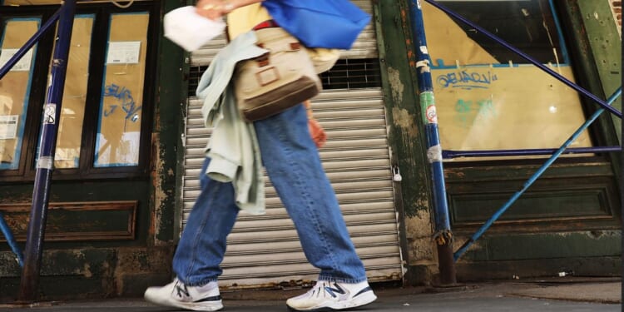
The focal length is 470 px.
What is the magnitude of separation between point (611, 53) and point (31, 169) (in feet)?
17.3

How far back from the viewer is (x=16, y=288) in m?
3.60

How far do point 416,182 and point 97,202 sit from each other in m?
2.62

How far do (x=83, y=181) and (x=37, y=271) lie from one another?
1.23m

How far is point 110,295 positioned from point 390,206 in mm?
2260

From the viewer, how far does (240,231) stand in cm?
360

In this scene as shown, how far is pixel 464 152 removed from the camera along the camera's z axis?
321 centimetres

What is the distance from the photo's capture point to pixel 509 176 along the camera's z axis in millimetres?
3957

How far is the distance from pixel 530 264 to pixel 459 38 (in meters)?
2.15

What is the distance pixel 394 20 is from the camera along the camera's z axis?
434cm

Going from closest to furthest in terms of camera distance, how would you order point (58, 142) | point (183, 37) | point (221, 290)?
point (183, 37), point (221, 290), point (58, 142)

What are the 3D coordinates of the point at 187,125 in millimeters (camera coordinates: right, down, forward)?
(-1025, -254, 3852)

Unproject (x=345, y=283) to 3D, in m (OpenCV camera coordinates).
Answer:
(0.14, 0.51, 1.88)

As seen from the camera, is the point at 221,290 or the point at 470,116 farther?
the point at 470,116

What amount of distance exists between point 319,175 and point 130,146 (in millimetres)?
2683

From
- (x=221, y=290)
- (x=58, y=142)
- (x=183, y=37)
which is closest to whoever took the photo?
(x=183, y=37)

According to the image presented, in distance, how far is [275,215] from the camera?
12.0ft

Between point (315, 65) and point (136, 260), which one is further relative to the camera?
point (136, 260)

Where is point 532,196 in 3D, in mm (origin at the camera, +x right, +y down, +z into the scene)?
(1859, 344, 3949)

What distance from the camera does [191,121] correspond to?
3.87m

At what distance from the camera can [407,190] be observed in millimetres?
3863

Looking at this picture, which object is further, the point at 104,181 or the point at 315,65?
the point at 104,181

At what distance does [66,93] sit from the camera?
13.8ft
